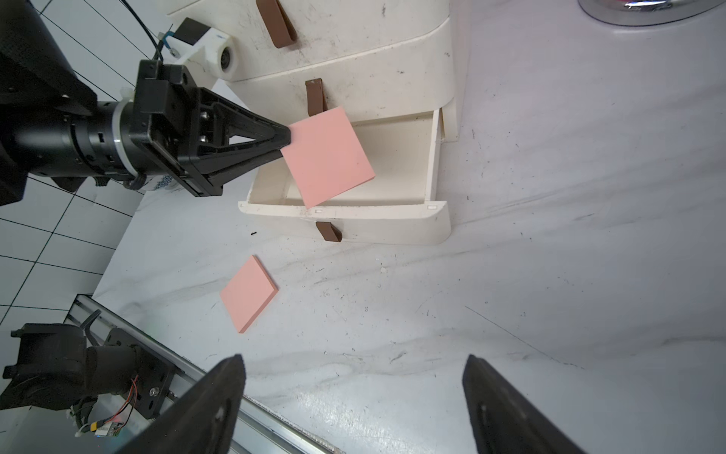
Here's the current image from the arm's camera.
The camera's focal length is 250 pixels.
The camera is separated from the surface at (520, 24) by 14.2 inches.
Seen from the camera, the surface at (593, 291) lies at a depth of 9.0 inches.
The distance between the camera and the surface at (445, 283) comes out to 11.0 inches.
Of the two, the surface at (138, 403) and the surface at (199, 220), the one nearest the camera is the surface at (138, 403).
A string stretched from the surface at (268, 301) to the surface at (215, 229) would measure 7.5 inches.
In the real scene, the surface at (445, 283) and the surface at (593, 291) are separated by 5.0 inches, point to point.
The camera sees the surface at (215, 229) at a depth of 18.2 inches.
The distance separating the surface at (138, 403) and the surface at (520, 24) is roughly 29.9 inches.
